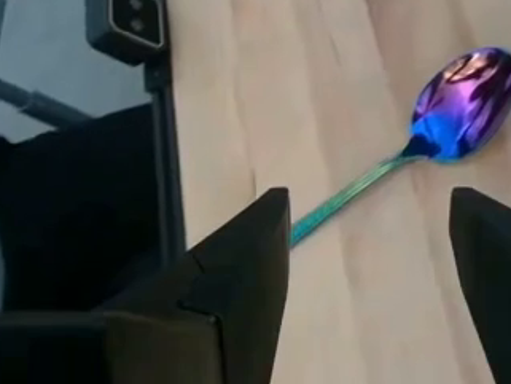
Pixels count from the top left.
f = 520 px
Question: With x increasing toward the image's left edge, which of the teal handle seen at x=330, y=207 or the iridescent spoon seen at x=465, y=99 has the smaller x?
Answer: the iridescent spoon

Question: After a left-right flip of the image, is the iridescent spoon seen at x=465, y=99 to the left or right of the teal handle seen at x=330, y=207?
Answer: left

